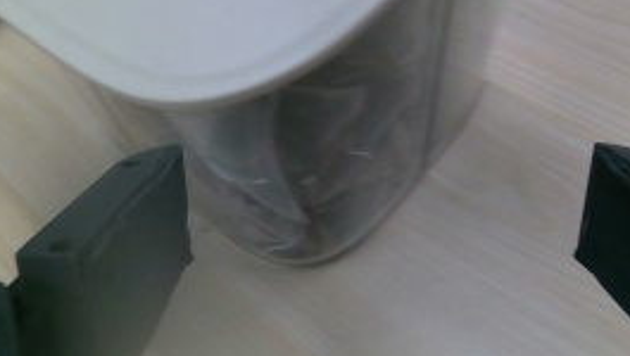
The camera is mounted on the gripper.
Is the separation between the spot at pixel (414, 262) and the camera under 0.3 m? Yes or no?
Answer:
Yes
So how far away from us is the spot at pixel (426, 314) in this picture? I need it in m.
Answer:
0.189 m
For the spot at pixel (505, 8) and the spot at pixel (395, 269), which is farther from the camera?
Answer:
The spot at pixel (505, 8)
